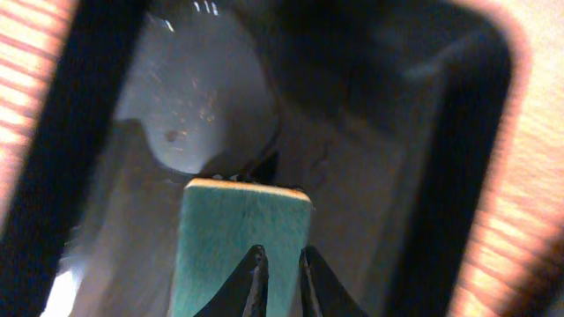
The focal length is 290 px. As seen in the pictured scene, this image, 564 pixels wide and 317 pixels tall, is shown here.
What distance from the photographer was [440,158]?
159mm

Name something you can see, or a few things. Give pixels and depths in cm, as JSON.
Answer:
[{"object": "green block", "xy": [241, 233], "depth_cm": 12.5}]

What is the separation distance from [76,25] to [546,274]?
286mm

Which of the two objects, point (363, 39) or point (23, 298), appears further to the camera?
point (363, 39)

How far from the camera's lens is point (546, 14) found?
18.0 cm

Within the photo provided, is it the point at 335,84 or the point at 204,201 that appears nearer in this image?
the point at 204,201

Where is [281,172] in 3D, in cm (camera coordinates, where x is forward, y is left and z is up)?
(15.6, 0.1, -0.7)

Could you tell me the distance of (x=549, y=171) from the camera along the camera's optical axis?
0.180 m

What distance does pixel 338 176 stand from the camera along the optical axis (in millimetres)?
160

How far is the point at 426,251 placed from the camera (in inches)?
5.90

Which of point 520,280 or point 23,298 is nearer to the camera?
point 23,298

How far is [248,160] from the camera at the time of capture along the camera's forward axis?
0.504ft

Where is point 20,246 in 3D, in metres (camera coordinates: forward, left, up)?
(0.114, 0.106, -0.035)

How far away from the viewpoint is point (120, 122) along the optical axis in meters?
0.145

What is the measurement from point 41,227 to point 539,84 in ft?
0.928

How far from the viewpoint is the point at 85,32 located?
0.115 metres

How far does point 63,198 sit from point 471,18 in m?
0.206

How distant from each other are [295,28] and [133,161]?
0.366ft
